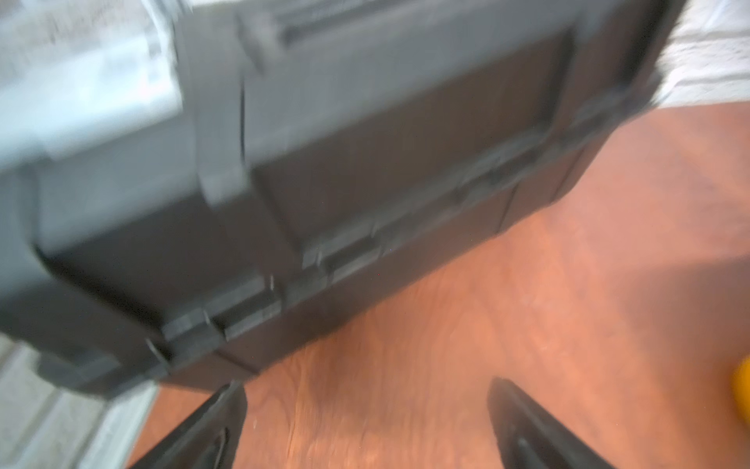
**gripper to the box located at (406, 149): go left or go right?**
Right

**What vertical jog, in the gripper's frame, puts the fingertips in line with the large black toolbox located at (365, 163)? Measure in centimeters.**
Up: 6 cm

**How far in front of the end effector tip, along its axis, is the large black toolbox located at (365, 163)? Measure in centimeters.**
6 cm

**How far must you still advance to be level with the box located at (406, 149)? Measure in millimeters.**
70 mm

